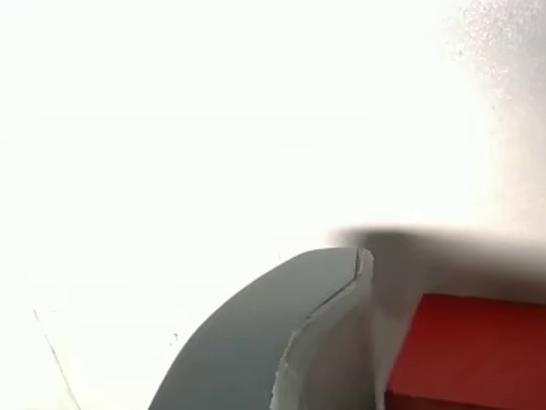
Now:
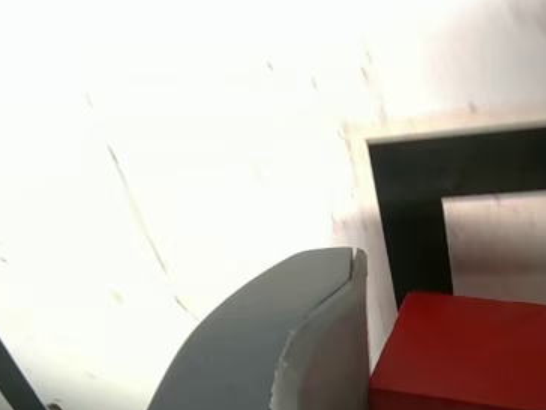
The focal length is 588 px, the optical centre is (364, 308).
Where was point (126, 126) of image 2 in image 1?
[61, 333]
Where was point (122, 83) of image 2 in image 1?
[59, 307]
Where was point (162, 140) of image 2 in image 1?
[89, 348]
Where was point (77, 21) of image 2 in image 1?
[26, 263]
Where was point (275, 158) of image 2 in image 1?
hidden
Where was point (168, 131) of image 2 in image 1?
[94, 344]
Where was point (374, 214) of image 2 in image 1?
out of view
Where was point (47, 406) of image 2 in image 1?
out of view
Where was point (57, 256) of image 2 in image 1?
[1, 396]
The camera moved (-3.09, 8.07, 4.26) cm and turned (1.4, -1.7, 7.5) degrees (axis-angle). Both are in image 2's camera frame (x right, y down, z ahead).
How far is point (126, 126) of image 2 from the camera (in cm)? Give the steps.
Match in image 1: (61, 333)
Lens distortion: small
With the camera's turn undone = (61, 333) rotated by (-1.4, 1.7, -7.5) degrees = (89, 385)
Disparity in y = 385 − 126 = 259 px
Pixels from centre = 385 − 308 = 77 px
Depth = (focal length × move down − pixels from centre × move ahead) ÷ disparity = (588 × 8.07 − 77 × 4.26) ÷ 259 = (4745.16 − 328.02) ÷ 259 = 4417.14 ÷ 259 = 17.1 cm
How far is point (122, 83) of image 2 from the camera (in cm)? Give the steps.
Match in image 1: (59, 307)
Lens distortion: small
With the camera's turn undone = (59, 307) rotated by (-1.4, 1.7, -7.5) degrees = (84, 359)
Disparity in y = 359 − 83 = 276 px
Pixels from centre = 359 − 308 = 51 px
Depth = (focal length × move down − pixels from centre × move ahead) ÷ disparity = (588 × 8.07 − 51 × 4.26) ÷ 276 = (4745.16 − 217.26) ÷ 276 = 4527.9 ÷ 276 = 16.4 cm
